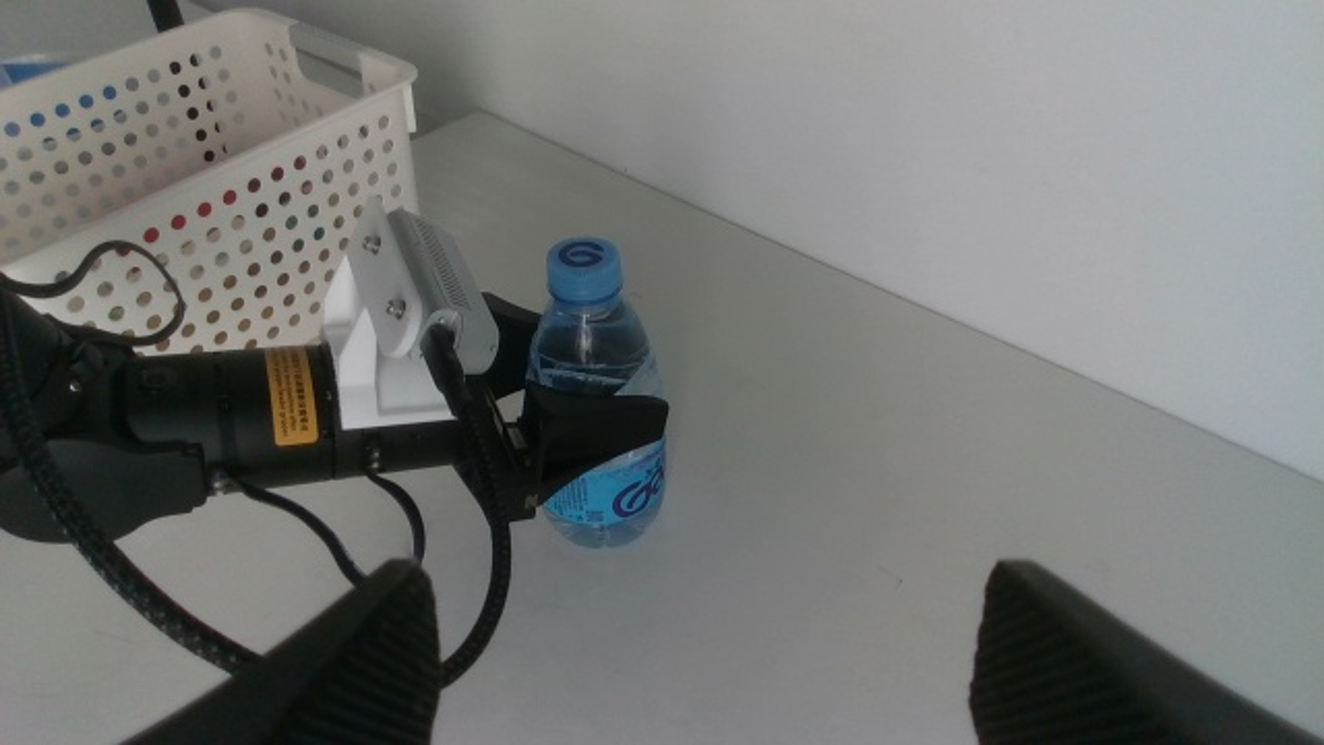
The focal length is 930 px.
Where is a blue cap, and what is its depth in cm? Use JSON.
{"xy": [582, 257], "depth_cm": 40.8}
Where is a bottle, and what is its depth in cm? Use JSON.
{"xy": [590, 354], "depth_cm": 41.6}
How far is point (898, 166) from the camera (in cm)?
60.5
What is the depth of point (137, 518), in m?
0.34
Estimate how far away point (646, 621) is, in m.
0.47
